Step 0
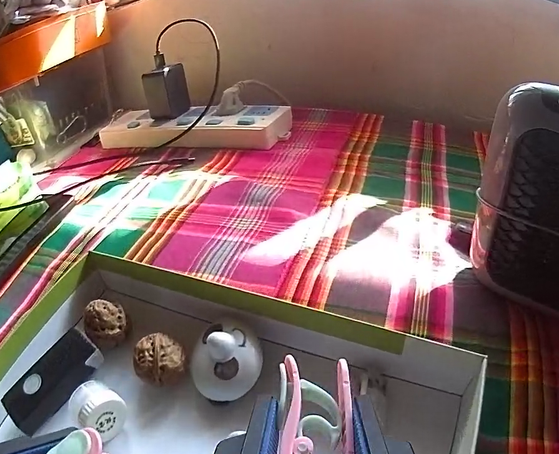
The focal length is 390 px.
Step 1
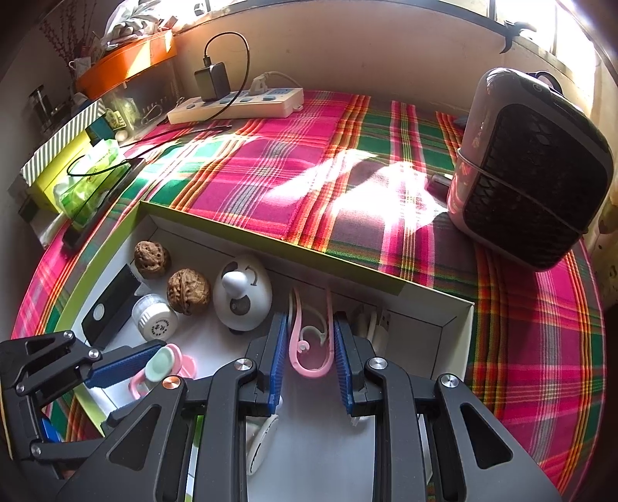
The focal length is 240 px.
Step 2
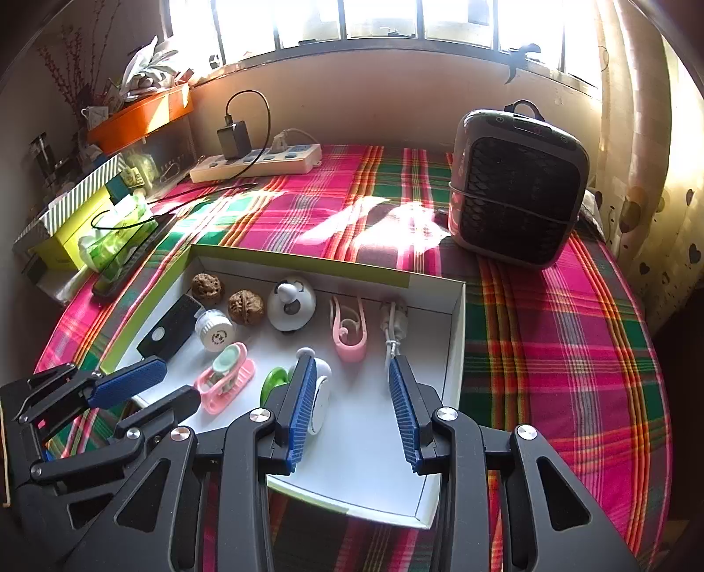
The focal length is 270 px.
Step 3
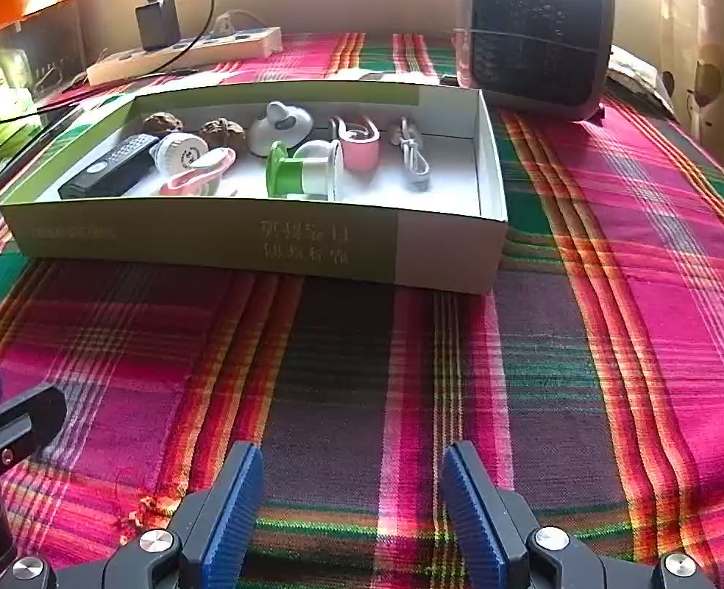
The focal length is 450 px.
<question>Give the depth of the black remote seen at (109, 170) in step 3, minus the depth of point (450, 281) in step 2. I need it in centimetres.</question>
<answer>4.8 centimetres</answer>
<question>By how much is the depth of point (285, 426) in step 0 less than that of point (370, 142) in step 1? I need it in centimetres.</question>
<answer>13.5 centimetres</answer>
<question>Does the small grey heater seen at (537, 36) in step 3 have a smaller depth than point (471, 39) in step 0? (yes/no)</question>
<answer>yes</answer>
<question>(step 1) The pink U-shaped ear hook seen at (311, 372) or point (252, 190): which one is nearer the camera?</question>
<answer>the pink U-shaped ear hook seen at (311, 372)</answer>
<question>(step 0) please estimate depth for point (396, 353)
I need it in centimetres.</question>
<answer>16.2 centimetres</answer>
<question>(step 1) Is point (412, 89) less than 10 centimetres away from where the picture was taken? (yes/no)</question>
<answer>no</answer>
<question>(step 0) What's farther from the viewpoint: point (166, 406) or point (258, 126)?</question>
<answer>point (258, 126)</answer>
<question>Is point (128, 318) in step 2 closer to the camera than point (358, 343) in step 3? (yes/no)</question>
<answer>no</answer>
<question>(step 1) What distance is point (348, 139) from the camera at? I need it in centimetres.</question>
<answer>24.3 centimetres</answer>
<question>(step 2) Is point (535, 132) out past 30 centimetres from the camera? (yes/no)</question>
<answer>no</answer>
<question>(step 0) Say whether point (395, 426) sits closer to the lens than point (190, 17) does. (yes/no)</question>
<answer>yes</answer>
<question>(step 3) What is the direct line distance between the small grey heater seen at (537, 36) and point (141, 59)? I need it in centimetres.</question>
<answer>44.7 centimetres</answer>
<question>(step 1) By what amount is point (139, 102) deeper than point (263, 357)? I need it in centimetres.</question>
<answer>25.6 centimetres</answer>
